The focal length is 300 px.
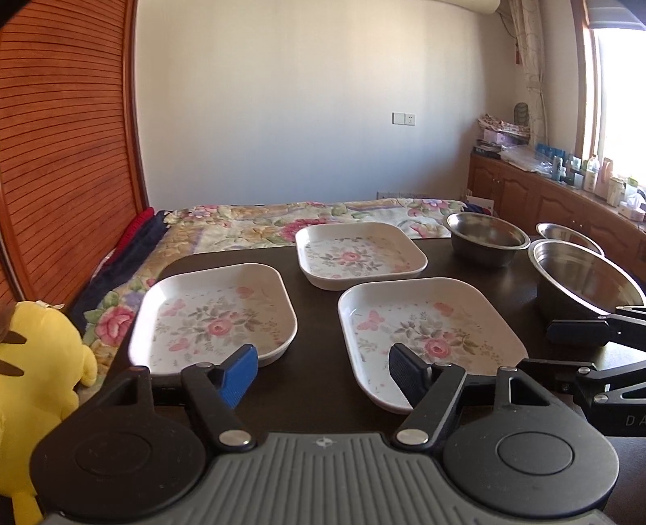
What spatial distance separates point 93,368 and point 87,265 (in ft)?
1.35

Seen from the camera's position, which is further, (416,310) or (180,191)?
(180,191)

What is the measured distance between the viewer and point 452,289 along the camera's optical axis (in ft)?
0.94

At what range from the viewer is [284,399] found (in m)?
0.20

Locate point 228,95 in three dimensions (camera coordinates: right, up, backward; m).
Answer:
(-0.644, 1.235, -1.648)

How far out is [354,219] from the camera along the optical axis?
1.25 m

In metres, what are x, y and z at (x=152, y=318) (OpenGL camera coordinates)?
(-0.171, -0.037, -0.262)

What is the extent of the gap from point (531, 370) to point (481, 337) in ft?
0.31

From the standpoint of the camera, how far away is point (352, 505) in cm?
4.2

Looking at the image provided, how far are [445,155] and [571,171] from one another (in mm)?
976

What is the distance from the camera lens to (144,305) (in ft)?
0.85

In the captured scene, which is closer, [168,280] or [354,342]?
[354,342]

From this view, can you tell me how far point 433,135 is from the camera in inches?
75.70

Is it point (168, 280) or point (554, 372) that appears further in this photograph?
point (168, 280)

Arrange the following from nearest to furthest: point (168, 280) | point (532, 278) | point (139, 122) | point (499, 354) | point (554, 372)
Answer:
point (554, 372), point (499, 354), point (168, 280), point (532, 278), point (139, 122)

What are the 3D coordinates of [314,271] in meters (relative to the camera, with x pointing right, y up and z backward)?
(-0.013, 0.011, -0.346)

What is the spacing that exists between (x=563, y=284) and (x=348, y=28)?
2088 mm

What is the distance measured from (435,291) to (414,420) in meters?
0.24

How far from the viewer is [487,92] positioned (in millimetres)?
1745

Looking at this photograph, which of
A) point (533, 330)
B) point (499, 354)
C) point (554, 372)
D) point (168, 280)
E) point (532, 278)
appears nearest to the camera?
point (554, 372)

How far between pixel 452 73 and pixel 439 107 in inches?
12.15

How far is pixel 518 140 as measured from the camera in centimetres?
165.8

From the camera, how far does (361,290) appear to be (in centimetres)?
28.2
